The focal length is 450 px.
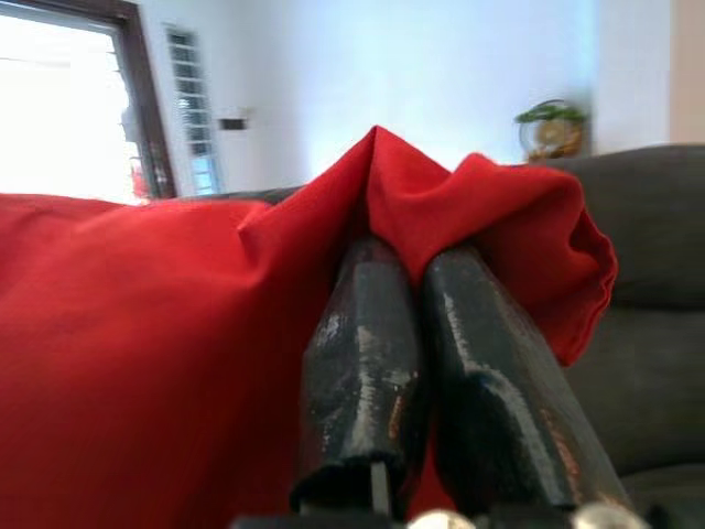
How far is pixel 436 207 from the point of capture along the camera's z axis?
0.072 m

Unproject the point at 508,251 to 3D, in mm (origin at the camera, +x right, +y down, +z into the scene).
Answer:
(28, -1, 79)

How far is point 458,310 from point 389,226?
22 mm

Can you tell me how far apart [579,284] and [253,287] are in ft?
0.202

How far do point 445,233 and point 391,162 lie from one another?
0.020 m

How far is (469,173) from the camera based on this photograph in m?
0.074

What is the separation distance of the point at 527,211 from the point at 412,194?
19 mm

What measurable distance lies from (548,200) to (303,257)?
0.143ft

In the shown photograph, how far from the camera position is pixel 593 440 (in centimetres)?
6.2

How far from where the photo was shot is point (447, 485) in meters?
0.065

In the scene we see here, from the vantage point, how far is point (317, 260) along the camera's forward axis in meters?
0.082

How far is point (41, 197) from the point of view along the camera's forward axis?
0.136 metres

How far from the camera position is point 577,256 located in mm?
81

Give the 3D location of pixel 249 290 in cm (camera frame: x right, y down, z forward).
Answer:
(-1.8, 0.6, 7.9)

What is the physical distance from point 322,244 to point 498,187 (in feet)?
0.105

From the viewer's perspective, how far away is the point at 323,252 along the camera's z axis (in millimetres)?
82

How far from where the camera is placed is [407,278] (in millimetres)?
67

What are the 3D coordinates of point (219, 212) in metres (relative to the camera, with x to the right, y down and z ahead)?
(-0.032, -0.011, 0.109)
